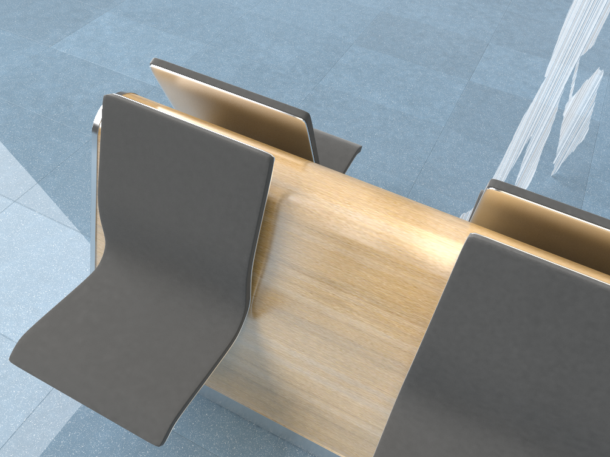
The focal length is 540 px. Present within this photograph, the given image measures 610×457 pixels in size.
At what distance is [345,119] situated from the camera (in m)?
2.81

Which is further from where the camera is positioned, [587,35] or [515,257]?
[587,35]

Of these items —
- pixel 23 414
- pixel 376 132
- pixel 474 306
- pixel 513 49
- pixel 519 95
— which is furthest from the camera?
pixel 513 49

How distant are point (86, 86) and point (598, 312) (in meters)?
2.67

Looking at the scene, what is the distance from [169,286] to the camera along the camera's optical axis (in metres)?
1.59

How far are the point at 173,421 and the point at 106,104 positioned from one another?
819 mm

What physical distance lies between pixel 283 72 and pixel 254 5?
79cm

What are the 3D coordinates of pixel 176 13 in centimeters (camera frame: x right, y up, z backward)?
(-81, 136, -342)

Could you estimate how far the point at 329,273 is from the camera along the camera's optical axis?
1.39 metres

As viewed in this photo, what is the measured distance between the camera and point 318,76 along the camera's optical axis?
3.06 metres

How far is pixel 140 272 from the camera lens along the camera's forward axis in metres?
1.61

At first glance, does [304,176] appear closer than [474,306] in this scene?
No

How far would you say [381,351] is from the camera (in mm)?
1424

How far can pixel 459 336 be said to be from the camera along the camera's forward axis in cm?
123

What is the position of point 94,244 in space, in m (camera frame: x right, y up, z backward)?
(-0.67, -0.05, -1.71)

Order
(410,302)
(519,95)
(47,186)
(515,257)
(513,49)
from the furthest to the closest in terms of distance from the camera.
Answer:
1. (513,49)
2. (519,95)
3. (47,186)
4. (410,302)
5. (515,257)

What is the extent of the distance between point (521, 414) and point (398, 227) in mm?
521

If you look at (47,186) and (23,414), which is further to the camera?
(47,186)

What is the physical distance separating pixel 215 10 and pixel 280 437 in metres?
2.77

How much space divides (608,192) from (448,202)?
803 millimetres

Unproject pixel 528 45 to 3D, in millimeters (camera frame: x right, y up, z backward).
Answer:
(1429, 1169, -3433)

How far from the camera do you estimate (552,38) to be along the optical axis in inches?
138

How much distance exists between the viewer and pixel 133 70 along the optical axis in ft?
9.80
